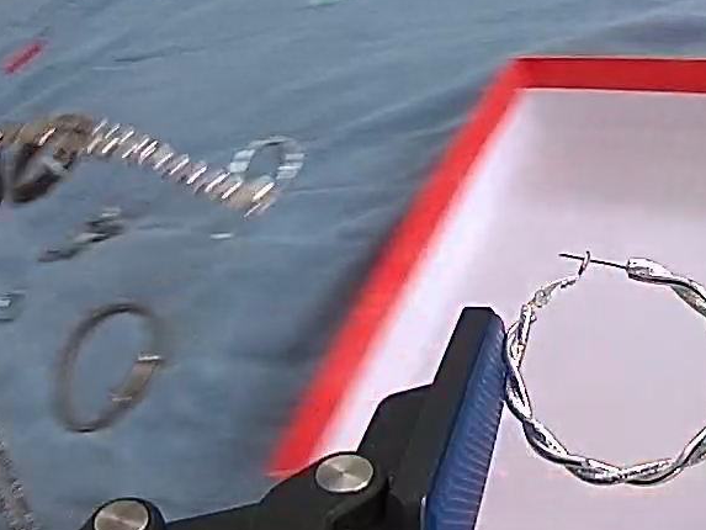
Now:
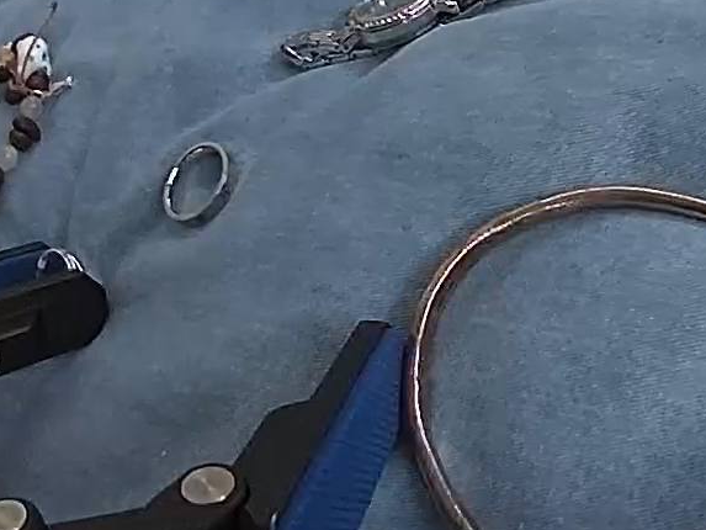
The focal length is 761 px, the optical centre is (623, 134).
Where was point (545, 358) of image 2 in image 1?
[87, 356]
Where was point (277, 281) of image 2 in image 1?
[30, 339]
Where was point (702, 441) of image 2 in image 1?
[113, 379]
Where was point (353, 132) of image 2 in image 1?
[59, 287]
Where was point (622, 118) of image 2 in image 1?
[126, 281]
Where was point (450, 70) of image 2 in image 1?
[90, 264]
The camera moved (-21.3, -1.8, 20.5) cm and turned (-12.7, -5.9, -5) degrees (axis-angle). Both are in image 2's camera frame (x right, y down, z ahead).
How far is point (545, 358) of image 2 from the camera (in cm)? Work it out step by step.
In image 1: (87, 356)
Lens distortion: too large to triangulate
Depth ≈ 11.3 cm
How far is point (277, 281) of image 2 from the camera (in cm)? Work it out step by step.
In image 1: (30, 339)
Lens distortion: too large to triangulate
Depth ≈ 13.1 cm
